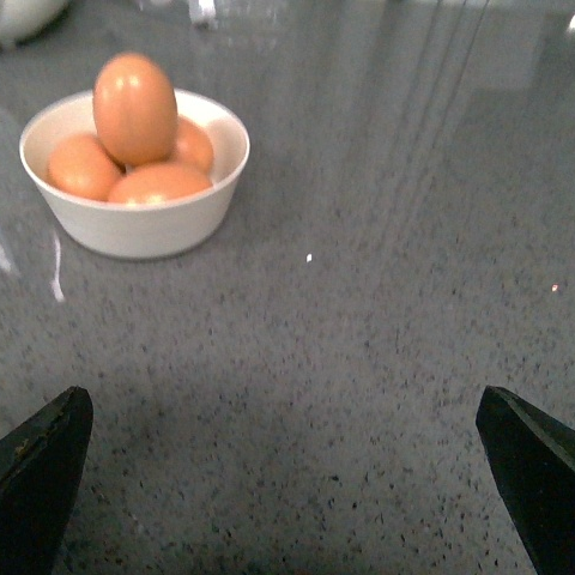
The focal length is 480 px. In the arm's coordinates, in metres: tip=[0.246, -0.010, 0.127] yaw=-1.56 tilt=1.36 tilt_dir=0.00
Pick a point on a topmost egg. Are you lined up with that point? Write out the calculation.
Topmost egg: pixel (133, 96)
Going straight down, the gripper lands at: (247, 558)
Error right in the picture ≈ -0.057 m
Error up in the picture ≈ 0.171 m
Picture right, in the arm's axes = (cos(yaw), sin(yaw)) = (cos(-1.56), sin(-1.56)) = (0.011, -1.000)
Picture up, in the arm's axes = (-sin(yaw), cos(yaw)) = (1.000, 0.011)
Move = error right × picture right + error up × picture up = -0.057 × (0.011, -1.000) + 0.171 × (1.000, 0.011) = (0.170, 0.059) m
Target = tip + move = (0.246, -0.010) + (0.170, 0.059) = (0.416, 0.049) m
Distance to move = √(0.170² + 0.059²) = 0.180 m
Lined up (within 0.02 m)? 0.180 ≥ 0.02, so no
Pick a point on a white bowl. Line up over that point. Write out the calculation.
White bowl: pixel (133, 232)
Going straight down, the gripper lands at: (247, 558)
Error right in the picture ≈ -0.056 m
Error up in the picture ≈ 0.131 m
Picture right, in the arm's axes = (cos(yaw), sin(yaw)) = (cos(-1.56), sin(-1.56)) = (0.011, -1.000)
Picture up, in the arm's axes = (-sin(yaw), cos(yaw)) = (1.000, 0.011)
Move = error right × picture right + error up × picture up = -0.056 × (0.011, -1.000) + 0.131 × (1.000, 0.011) = (0.130, 0.057) m
Target = tip + move = (0.246, -0.010) + (0.130, 0.057) = (0.376, 0.047) m
Distance to move = √(0.130² + 0.057²) = 0.142 m
Lined up before moving (within 0.02 m)? 0.142 ≥ 0.02, so no
